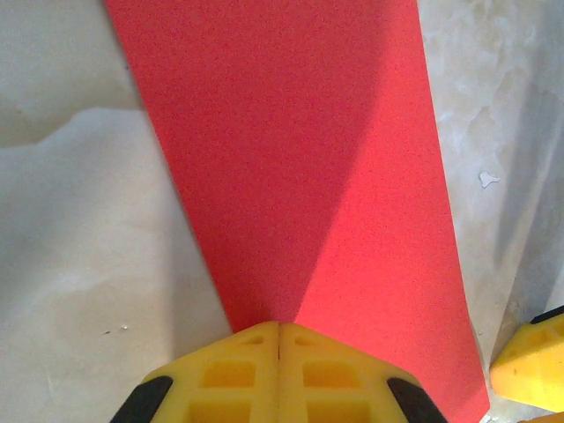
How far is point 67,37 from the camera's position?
64 mm

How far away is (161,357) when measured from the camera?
0.079 metres

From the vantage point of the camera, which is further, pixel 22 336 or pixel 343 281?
pixel 343 281

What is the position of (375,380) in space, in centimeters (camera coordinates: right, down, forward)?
(1.8, 3.1, 6.4)

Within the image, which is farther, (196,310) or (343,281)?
(343,281)

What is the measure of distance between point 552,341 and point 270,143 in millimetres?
162

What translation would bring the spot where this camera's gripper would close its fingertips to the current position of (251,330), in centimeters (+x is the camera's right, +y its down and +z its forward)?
(-0.7, -0.6, -0.9)

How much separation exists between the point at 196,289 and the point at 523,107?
0.171 meters

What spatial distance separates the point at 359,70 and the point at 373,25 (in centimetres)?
1.6

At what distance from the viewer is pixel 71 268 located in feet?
0.224

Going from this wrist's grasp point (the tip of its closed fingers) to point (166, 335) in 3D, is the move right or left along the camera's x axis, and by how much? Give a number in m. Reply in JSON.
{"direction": "left", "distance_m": 0.026}

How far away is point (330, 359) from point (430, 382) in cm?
9.2

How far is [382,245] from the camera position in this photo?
0.116 metres

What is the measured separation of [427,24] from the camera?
4.72 inches

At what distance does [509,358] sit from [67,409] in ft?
0.599

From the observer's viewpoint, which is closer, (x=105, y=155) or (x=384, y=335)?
(x=105, y=155)

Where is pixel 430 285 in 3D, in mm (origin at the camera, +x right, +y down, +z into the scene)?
(59, 28, 133)

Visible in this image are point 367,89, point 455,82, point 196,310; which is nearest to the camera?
point 196,310

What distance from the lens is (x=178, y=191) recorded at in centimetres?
7.8

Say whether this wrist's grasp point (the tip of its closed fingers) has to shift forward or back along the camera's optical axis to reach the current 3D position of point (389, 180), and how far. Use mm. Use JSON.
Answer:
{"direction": "forward", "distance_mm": 22}

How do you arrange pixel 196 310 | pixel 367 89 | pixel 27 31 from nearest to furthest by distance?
1. pixel 27 31
2. pixel 196 310
3. pixel 367 89

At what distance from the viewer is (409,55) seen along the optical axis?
116mm

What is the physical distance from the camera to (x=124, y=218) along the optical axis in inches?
2.86

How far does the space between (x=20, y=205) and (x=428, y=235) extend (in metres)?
0.124

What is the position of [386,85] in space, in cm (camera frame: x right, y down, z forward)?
(3.5, -4.1, 11.1)

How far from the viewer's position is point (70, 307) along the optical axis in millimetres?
69

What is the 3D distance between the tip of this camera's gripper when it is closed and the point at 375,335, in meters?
0.042
